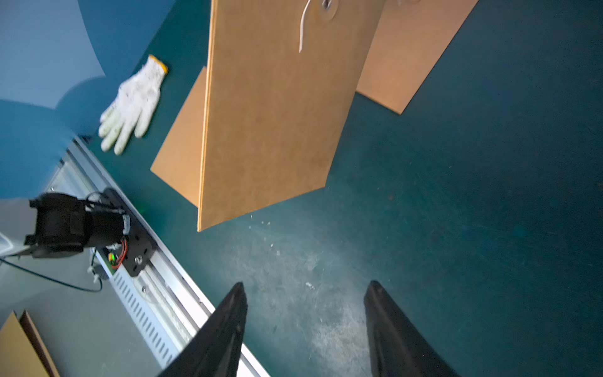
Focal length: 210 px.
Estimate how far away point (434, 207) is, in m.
0.277
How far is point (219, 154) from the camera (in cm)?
14.7
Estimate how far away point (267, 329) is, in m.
0.311
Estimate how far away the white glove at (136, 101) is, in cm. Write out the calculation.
Physical size ~ 24.1 cm
Endpoints: (106, 151), (162, 62)
Size in the image = sqrt((162 - 106)**2 + (151 - 62)**2) = 105 px
Depth = focal length * physical size / size in the image = 210 * 24.1 / 105 = 48.2 cm
